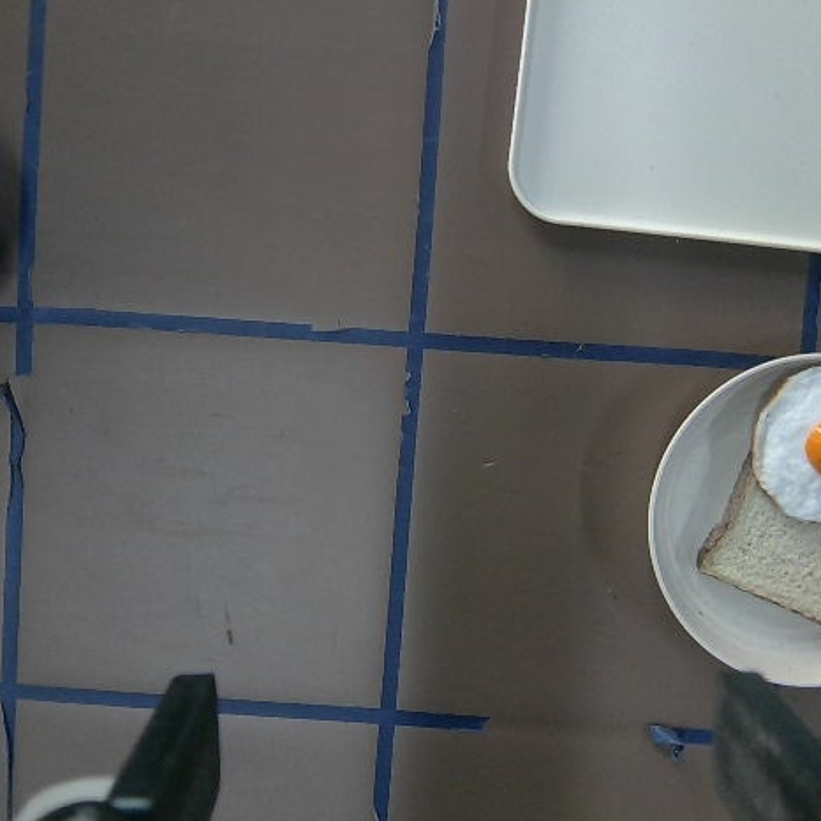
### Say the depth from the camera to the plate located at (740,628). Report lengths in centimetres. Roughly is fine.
50

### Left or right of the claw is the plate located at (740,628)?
right

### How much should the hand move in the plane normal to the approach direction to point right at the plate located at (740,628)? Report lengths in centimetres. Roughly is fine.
20 to the right and 12 down

